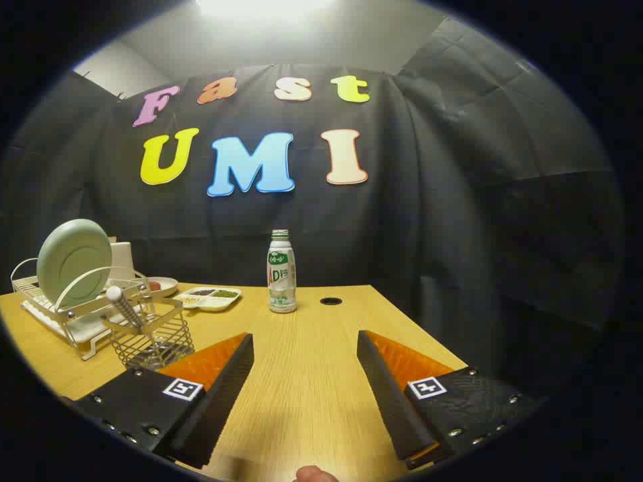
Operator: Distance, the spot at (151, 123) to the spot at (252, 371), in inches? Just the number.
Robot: 50.4
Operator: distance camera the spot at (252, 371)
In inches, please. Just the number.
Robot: 8.1
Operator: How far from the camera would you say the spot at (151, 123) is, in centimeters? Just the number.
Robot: 70.1
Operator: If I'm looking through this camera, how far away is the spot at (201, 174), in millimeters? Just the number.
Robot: 749
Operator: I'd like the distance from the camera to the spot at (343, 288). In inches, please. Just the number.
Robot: 25.8
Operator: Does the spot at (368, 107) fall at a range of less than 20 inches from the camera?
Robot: No.
